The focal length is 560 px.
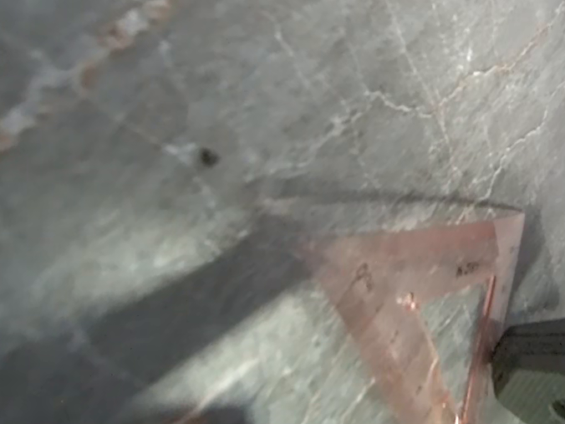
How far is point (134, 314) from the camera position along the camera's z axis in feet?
0.277

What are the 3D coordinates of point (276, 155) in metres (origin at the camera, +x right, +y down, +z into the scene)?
(0.000, -0.009, 0.091)

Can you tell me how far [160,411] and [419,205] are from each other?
58 millimetres

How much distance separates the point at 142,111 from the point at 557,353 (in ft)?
0.338

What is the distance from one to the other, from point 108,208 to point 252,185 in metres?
0.021

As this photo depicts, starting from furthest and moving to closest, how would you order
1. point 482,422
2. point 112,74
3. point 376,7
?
point 482,422 > point 376,7 > point 112,74

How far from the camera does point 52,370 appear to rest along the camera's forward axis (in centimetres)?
8.0

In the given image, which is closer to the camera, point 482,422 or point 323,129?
point 323,129

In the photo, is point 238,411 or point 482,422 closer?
point 238,411

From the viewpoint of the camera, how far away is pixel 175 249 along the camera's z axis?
0.280 ft

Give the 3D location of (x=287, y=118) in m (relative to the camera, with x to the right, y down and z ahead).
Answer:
(0.002, -0.014, 0.090)

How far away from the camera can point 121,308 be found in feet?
0.273

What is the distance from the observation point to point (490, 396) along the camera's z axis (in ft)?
0.526

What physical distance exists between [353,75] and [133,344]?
50 millimetres

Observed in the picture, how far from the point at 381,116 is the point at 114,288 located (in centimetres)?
5.1

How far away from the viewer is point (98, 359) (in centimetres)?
8.3

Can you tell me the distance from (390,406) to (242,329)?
0.049 m

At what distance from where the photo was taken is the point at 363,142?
0.333 feet

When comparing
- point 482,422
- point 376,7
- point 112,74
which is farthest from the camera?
point 482,422

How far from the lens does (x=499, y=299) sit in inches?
5.90

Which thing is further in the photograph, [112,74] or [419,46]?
[419,46]

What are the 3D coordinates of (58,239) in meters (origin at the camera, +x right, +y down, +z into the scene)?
(-0.024, 0.002, 0.076)

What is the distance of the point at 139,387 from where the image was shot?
0.088 metres
